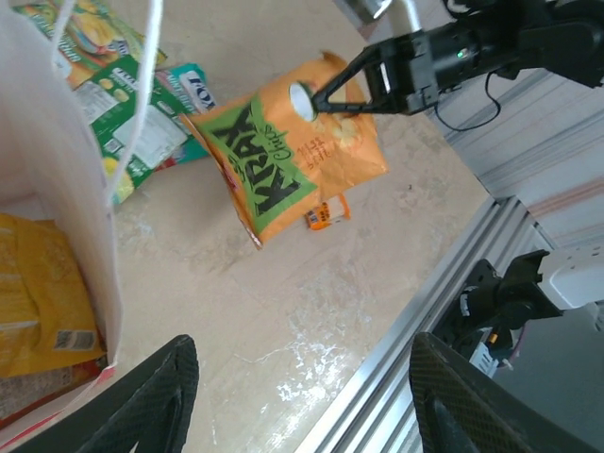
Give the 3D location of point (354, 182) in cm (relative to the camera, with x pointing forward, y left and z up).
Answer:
(37.1, -5.6, 4.2)

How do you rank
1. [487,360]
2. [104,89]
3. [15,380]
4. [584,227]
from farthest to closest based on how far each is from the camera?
[584,227], [487,360], [104,89], [15,380]

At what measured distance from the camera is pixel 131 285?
0.395 m

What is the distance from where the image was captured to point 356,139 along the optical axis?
36.5 centimetres

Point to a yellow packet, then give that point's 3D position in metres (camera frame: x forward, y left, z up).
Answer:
[38,302], at (0.279, 0.200, -0.060)

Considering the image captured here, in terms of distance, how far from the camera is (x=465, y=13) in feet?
1.109

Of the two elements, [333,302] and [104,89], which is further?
[333,302]

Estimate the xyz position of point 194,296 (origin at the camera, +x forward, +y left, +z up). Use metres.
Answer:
(0.420, 0.118, -0.083)

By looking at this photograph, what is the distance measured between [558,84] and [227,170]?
608 mm

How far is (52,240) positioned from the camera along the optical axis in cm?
33.1

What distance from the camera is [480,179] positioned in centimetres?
80.2

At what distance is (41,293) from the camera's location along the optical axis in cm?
28.7

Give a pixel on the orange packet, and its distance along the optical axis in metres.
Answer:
[283, 156], 0.353 metres

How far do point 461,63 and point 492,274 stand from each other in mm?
430

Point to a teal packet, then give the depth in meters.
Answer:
[193,87], 0.481 meters

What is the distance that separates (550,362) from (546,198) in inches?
12.44

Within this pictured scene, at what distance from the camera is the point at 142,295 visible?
0.396 meters

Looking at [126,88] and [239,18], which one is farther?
[239,18]

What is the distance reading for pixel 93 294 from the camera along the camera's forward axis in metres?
0.350

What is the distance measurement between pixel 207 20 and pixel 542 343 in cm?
79.0
